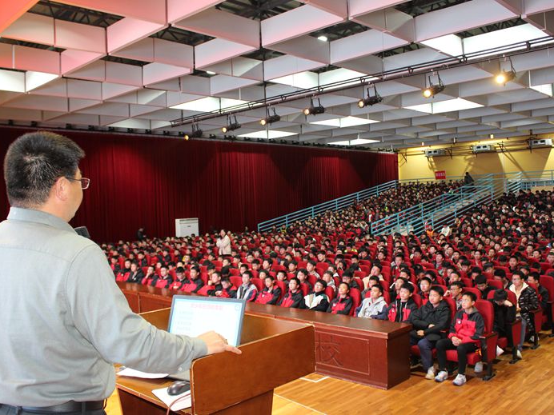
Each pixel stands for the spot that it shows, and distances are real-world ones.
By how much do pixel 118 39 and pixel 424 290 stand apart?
5.69 meters

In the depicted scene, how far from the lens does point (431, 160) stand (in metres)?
26.3

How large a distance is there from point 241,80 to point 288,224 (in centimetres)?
1202

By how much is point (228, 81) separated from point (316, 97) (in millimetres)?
2602

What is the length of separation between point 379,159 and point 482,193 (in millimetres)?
6858

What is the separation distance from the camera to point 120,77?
9289mm

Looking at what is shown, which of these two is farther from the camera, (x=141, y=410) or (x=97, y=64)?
(x=97, y=64)

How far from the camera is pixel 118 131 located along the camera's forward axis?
1646 cm

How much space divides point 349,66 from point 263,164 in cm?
1226

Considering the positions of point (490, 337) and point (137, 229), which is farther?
point (137, 229)

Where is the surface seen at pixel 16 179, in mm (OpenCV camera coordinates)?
(-710, -76, 1323)

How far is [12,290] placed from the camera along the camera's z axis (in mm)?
1250

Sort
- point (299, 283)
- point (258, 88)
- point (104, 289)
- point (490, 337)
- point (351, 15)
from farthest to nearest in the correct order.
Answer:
point (258, 88) > point (299, 283) > point (351, 15) > point (490, 337) > point (104, 289)

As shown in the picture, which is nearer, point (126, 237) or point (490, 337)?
point (490, 337)

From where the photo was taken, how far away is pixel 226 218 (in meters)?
19.7

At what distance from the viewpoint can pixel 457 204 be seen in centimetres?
1949

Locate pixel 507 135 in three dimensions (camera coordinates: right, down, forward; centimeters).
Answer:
(1069, -335, 2181)

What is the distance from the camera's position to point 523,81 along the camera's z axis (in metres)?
10.6

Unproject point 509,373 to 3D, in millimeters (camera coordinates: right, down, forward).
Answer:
(2544, 1813, 5136)

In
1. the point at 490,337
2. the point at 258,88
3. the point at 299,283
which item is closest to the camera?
the point at 490,337

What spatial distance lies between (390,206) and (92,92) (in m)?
13.2

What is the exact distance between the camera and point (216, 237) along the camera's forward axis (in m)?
16.7

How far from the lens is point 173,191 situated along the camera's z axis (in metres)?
18.2
